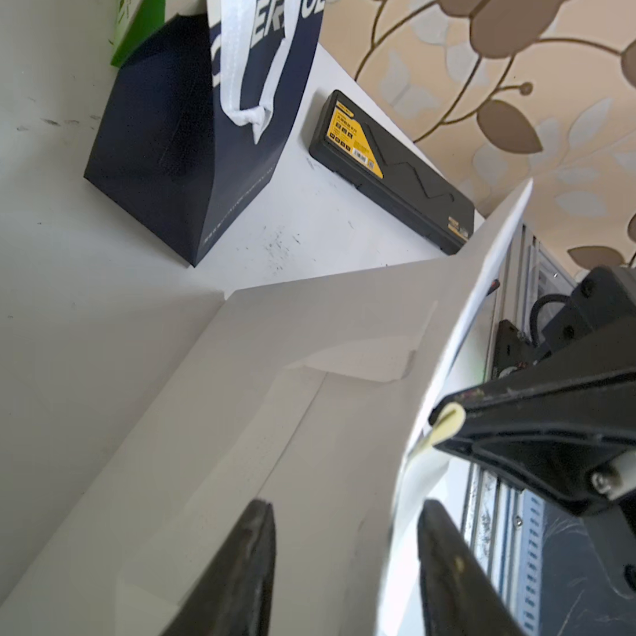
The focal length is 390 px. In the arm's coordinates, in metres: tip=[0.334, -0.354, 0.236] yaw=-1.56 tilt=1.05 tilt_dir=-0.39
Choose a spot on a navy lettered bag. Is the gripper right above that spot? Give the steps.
Navy lettered bag: pixel (200, 152)
Where the gripper would land: (166, 509)
Error right in the image ~ -0.036 m (as if seen from straight overhead; perspective puts the point's pixel right of the landing spot)
Error up in the image ~ 0.175 m
Image right, in the arm's axes = (cos(yaw), sin(yaw)) = (cos(-1.56), sin(-1.56)) = (0.011, -1.000)
Image up, in the arm's axes = (-sin(yaw), cos(yaw)) = (1.000, 0.011)
Move = error right * image right + error up * image up = -0.036 * (0.011, -1.000) + 0.175 * (1.000, 0.011) = (0.175, 0.038) m
Target = tip + move = (0.334, -0.354) + (0.175, 0.038) = (0.509, -0.316) m
Length of the move = sqrt(0.175**2 + 0.038**2) = 0.179 m
Lined up (within 0.02 m)? 0.179 >= 0.02, so no
